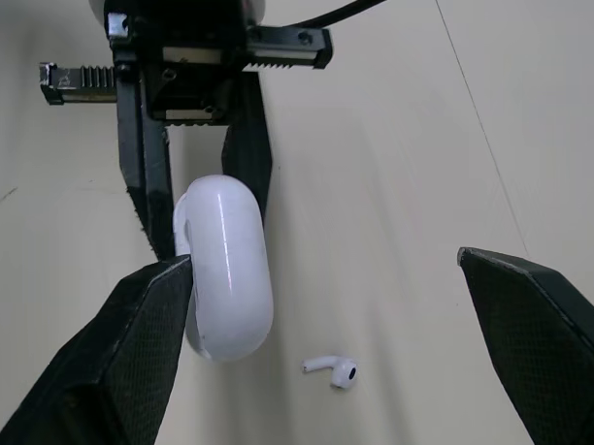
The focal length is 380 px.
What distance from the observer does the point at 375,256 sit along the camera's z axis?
10.05 inches

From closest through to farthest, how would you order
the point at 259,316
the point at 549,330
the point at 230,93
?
1. the point at 549,330
2. the point at 259,316
3. the point at 230,93

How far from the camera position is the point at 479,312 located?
9.4 centimetres

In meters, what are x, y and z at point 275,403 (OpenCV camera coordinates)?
(-0.012, 0.097, 0.202)

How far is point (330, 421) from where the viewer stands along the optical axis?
8.12 inches

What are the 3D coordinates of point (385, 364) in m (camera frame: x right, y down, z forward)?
(0.054, 0.085, 0.227)

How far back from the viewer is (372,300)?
24.1 cm

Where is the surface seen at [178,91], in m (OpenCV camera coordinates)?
(-0.043, -0.048, 0.138)

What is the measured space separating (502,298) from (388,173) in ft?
0.694

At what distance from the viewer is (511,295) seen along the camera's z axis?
0.258 ft

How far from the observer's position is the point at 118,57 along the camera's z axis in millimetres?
122

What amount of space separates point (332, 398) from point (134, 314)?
17.3 centimetres

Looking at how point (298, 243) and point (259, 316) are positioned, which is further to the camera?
point (298, 243)

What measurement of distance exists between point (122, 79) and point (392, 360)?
20.3cm

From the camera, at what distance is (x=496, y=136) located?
331 mm

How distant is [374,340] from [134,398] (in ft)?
0.614

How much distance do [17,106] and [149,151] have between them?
0.168 meters

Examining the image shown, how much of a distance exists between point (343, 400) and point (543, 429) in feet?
0.516

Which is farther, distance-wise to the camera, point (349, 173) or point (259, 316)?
point (349, 173)

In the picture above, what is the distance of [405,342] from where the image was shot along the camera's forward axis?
0.772ft

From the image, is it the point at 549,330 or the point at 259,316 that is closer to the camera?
the point at 549,330

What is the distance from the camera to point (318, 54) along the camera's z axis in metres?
0.145

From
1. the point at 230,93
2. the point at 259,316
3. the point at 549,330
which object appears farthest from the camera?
the point at 230,93
